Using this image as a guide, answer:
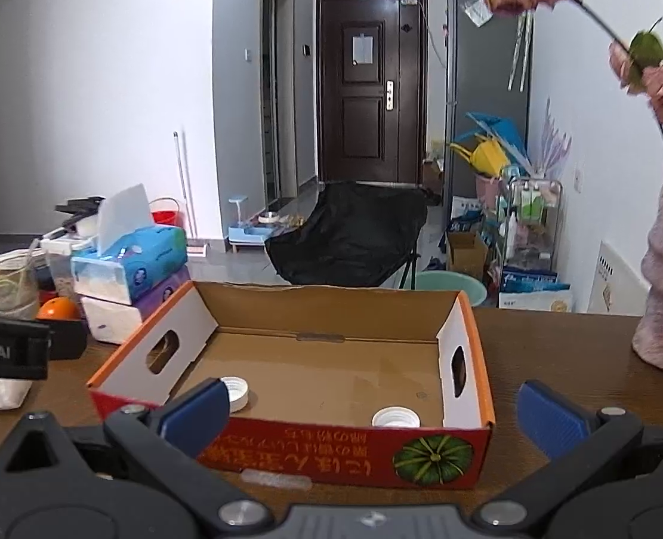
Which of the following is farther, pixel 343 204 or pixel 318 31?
pixel 318 31

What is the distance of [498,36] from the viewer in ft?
8.060

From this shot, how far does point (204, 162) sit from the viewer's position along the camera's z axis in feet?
9.129

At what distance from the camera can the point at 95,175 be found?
3012mm

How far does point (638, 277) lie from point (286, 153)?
346.2cm

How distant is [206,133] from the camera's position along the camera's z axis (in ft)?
8.874

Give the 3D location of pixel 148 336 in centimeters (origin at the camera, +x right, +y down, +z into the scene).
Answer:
(-18.8, 6.7, 42.5)

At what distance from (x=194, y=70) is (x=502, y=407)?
9.129ft

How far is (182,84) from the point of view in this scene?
2.602m

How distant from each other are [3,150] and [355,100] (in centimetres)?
362.3

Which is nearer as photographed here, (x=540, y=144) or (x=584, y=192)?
(x=584, y=192)

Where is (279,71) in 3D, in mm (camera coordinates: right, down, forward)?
(-510, -1818, 3813)

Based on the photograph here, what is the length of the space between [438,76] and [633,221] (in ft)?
12.009

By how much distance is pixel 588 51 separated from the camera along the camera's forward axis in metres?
1.383

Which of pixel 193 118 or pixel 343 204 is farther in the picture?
pixel 193 118

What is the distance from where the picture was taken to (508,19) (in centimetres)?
238.8

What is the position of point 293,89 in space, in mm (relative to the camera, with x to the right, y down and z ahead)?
(-382, -1702, 3969)

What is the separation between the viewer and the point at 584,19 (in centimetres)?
138.0

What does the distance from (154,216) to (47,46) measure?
1814 mm

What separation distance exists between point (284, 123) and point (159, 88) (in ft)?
4.906

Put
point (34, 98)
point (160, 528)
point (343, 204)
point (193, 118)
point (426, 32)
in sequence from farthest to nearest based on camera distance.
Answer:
point (426, 32) → point (34, 98) → point (193, 118) → point (343, 204) → point (160, 528)

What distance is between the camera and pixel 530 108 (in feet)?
8.326

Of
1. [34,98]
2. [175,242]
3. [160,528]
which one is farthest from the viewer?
[34,98]
